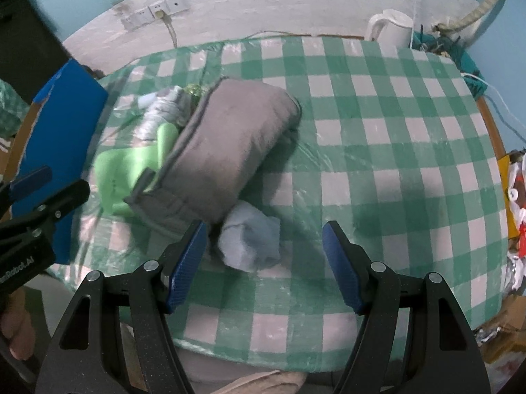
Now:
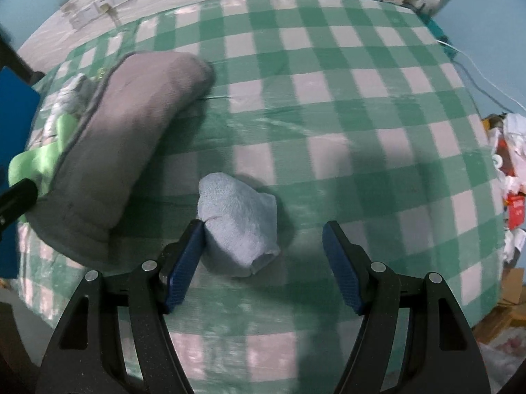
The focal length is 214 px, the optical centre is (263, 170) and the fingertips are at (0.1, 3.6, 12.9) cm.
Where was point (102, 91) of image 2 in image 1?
[203, 108]
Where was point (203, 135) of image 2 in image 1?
[296, 160]
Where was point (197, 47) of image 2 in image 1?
[285, 82]
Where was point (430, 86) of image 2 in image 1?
[461, 133]
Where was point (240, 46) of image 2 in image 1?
[321, 87]
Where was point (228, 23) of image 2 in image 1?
[309, 63]
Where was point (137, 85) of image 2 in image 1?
[244, 110]
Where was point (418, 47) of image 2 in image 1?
[454, 98]
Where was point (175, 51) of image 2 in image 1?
[265, 82]
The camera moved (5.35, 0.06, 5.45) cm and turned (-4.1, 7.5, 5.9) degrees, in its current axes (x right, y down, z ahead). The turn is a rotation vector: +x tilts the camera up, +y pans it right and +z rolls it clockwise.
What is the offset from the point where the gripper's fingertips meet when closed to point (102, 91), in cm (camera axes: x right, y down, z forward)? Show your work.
In image 1: (203, 108)
Lens distortion: too large to triangulate
Depth by eye ≈ 15.2 cm
Right of the camera ≈ -15.5 cm
Down from the camera ≈ -7.7 cm
From the fingertips = (right, down, depth) − fingertips = (-15.5, -7.7, 15.2) − (0.1, 3.6, 12.9) = (-15.6, -11.3, 2.3) cm
If I closed now, would that point be between the fingertips? no
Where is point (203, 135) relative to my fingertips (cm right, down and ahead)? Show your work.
In image 1: (296, 160)
Lens distortion: small
With the camera's turn undone = (296, 160) rotated by (4.1, -7.5, -5.9) degrees = (266, 143)
Disparity in x = 266 − 203 = 63 px
Pixels from centre = 266 − 263 = 3 px
Depth = (focal length × move right − pixels from centre × move ahead) / disparity = (214 × 5.35 − 3 × 5.45) / 63 = (1144.9 − 16.35) / 63 = 1128.55 / 63 = 17.9 cm
Right of the camera ≈ -5.2 cm
Down from the camera ≈ -3.0 cm
From the fingertips = (right, down, depth) − fingertips = (-5.2, -3.0, 17.9) − (0.1, 3.6, 12.9) = (-5.3, -6.6, 5.0) cm
If I closed now, would that point be between the fingertips? no
